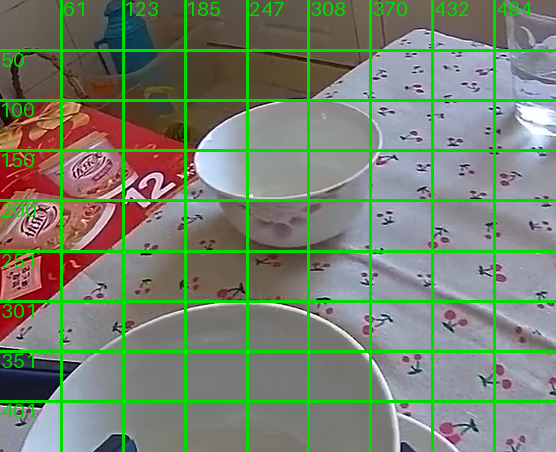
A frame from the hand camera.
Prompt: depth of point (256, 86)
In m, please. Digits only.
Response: 1.793

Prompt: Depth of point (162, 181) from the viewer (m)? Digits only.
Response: 0.509

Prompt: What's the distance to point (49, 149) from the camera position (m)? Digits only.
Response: 0.600

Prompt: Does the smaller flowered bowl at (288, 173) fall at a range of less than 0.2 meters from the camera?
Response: No

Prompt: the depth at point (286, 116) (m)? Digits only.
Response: 0.405

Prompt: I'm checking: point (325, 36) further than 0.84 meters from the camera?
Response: Yes

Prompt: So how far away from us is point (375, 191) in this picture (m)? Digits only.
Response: 0.405

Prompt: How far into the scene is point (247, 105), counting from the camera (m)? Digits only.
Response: 1.717

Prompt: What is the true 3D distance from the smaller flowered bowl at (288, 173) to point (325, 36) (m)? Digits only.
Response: 1.242

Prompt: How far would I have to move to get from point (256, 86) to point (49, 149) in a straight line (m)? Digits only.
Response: 1.250

